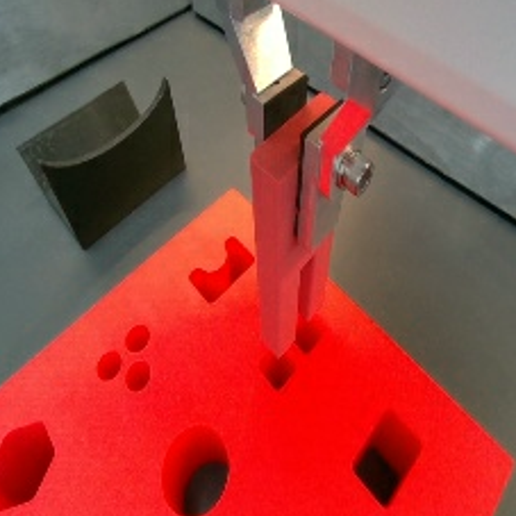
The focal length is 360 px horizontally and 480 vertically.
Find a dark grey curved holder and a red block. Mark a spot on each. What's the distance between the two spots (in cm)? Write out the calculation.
Dark grey curved holder: pixel (103, 160), depth: about 30.0 cm
Red block: pixel (339, 451), depth: about 18.8 cm
Difference in the image plane: about 23.0 cm
Depth difference = 30.0 - 18.8 = 11.2 cm
Straight-line distance = sqrt(difference in the image plane^2 + depth difference^2) = sqrt(23.0^2 + 11.2^2) = 25.6 cm
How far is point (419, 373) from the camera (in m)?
0.207
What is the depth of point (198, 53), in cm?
48.4
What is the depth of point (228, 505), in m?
0.176
